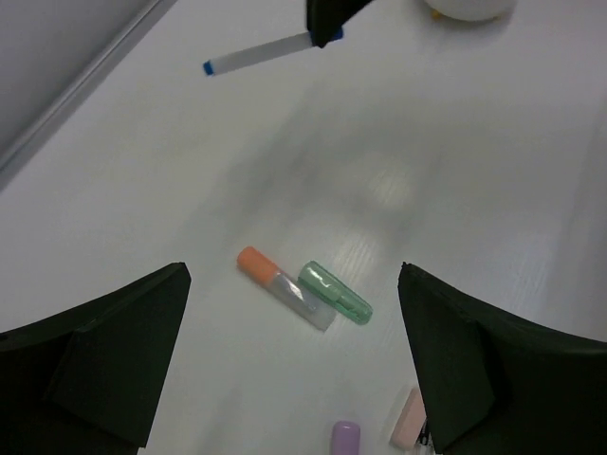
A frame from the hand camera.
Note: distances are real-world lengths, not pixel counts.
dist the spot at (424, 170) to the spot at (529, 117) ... 16 centimetres
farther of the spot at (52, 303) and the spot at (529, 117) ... the spot at (529, 117)
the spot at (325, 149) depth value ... 45 centimetres
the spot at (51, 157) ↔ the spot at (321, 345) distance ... 40 centimetres
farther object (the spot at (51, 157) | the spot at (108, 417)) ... the spot at (51, 157)
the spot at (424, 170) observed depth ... 44 centimetres
